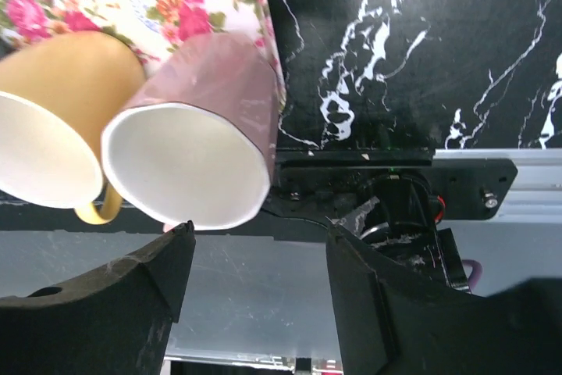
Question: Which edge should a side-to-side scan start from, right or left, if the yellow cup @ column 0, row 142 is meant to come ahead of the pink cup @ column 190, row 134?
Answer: left

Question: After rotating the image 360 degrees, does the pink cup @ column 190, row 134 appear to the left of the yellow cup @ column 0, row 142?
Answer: no

